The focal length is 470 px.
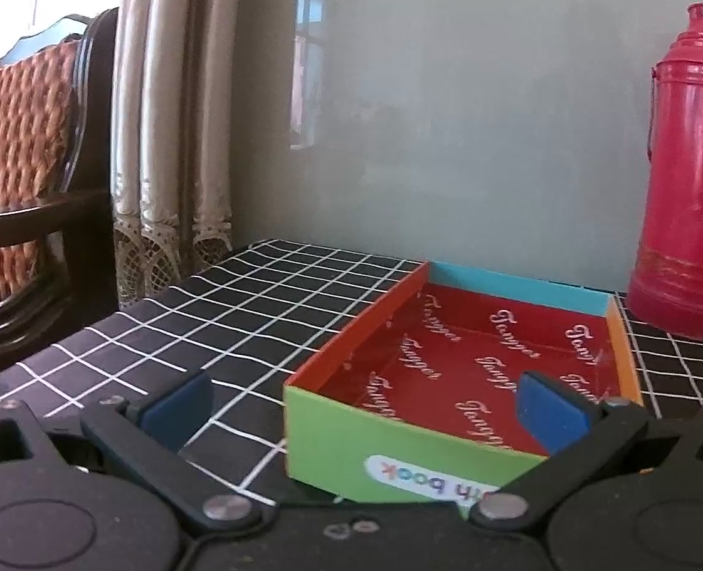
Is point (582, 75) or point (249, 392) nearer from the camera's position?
point (249, 392)

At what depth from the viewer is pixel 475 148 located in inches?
22.68

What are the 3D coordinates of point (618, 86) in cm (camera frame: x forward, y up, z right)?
(48.1, 24.8, 33.5)

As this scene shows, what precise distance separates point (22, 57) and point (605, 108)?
3.705ft

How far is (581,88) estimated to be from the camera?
0.50 m

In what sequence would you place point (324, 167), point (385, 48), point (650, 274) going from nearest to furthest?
point (650, 274)
point (385, 48)
point (324, 167)

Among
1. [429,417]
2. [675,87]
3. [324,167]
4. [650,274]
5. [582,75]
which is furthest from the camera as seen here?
[324,167]

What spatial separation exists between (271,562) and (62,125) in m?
0.81

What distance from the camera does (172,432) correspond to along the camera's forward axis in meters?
0.11

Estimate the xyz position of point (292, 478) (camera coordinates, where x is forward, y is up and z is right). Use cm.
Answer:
(22.5, -9.9, -3.1)

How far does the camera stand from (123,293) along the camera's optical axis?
65.1 cm

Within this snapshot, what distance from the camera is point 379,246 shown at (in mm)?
664

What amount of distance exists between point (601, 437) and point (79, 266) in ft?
2.49

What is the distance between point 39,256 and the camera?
641 millimetres

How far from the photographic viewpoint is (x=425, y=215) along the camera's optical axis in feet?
2.05

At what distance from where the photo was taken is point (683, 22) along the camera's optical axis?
0.42 m

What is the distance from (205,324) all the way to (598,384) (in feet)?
1.07

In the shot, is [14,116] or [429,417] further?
[14,116]

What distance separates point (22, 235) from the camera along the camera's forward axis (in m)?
0.53

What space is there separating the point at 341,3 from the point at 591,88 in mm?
366

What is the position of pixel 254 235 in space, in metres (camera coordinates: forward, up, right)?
(0.737, 0.079, -0.156)

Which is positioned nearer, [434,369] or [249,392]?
[249,392]

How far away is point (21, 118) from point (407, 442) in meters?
0.90
